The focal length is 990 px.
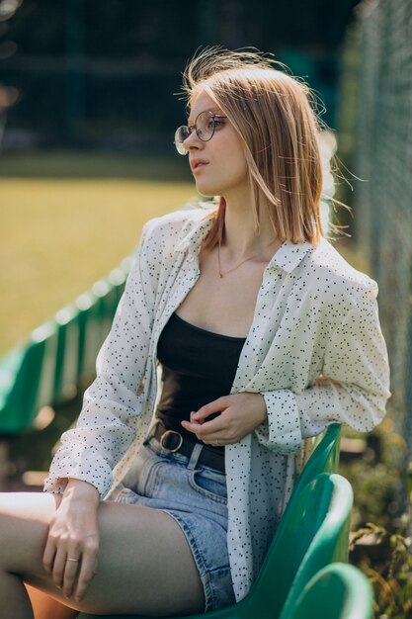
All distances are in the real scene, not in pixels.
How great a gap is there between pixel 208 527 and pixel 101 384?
0.52m

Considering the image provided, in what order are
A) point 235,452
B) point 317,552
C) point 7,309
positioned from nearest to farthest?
point 317,552, point 235,452, point 7,309

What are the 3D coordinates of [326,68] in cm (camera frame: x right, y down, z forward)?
(317, -632, 2600)

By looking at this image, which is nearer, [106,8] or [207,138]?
[207,138]

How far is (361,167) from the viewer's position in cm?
1277

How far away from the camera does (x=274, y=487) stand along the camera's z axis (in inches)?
104

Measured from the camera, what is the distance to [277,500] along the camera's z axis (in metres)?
2.64

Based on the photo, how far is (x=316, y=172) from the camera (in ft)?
8.89

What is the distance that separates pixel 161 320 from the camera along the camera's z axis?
2709 millimetres

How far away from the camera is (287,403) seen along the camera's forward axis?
2.57 m

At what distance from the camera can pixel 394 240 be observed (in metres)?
5.91

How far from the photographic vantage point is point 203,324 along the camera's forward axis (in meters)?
2.66

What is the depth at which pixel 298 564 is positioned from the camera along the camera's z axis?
215 cm

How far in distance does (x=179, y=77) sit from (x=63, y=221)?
13311 millimetres

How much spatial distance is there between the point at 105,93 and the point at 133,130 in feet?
4.54

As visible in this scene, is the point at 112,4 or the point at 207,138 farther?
the point at 112,4

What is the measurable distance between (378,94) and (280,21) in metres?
21.7

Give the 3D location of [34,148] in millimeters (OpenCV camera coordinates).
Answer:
(-4768, -4453, 27453)

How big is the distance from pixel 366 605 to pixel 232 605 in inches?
41.3

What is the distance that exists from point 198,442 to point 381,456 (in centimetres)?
261

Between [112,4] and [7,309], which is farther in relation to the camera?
[112,4]

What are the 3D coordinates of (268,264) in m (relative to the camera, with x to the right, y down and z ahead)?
(0.16, -0.12, 2.61)

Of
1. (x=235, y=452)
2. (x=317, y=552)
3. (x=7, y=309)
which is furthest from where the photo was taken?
(x=7, y=309)
